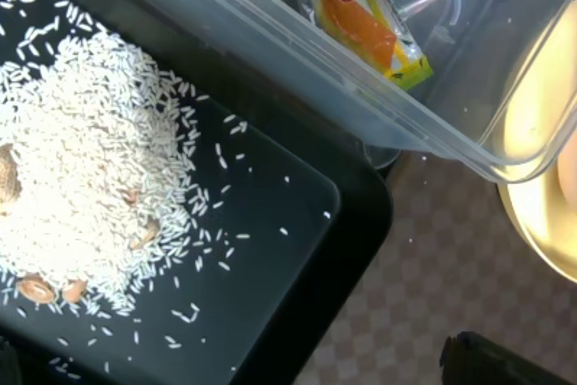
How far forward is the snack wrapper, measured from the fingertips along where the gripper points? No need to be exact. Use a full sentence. The forward distance from the fingertips along the approach axis to the snack wrapper is 19 cm.
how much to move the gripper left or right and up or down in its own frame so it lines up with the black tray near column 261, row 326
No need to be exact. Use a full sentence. Aligning the claw with the black tray near column 261, row 326 in the end effector's frame takes 2 cm to the right and 11 cm down.
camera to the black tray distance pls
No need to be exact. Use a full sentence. The black tray has a depth from the camera of 27 cm.
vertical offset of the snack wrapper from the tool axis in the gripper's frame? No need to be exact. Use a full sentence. Aligning the fingers with the snack wrapper, as seen in the wrist camera, takes a vertical move of 5 cm up.
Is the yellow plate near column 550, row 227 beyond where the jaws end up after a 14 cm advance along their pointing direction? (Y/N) Y
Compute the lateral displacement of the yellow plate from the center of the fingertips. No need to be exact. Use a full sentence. The lateral move that lines the hand up with the yellow plate is 20 cm to the right.
